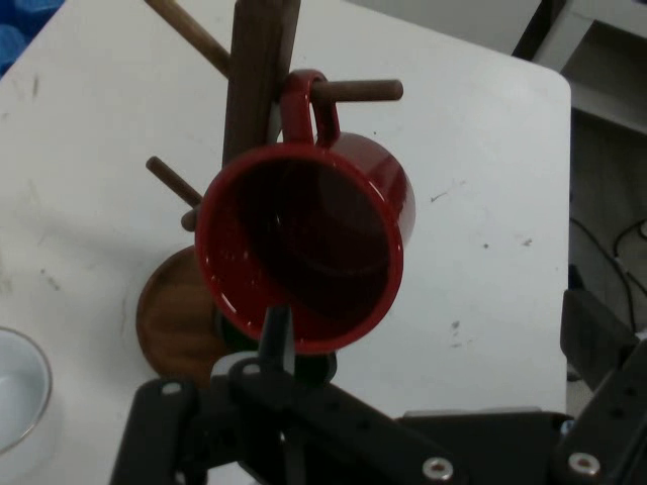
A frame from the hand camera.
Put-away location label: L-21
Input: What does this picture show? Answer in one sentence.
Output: A red mug hangs by its handle from a peg on a wooden stand above a white table, with black gripper parts in the foreground.
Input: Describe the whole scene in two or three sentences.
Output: A wooden stand with pegs and a round base sits on a scuffed white table, and a red mug hangs from one of its pegs. Part of a white cup or bowl shows at the left edge, and something blue is in the top left corner. Black gripper parts fill the bottom of the view, and dark cables lie on the floor at the right.
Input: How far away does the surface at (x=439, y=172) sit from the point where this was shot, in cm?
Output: 64.5 cm
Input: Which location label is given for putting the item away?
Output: L-21
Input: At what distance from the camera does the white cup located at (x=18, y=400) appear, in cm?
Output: 43.7 cm
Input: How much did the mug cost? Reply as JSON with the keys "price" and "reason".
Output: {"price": null, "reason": "The photo doesn't show what the mug cost."}
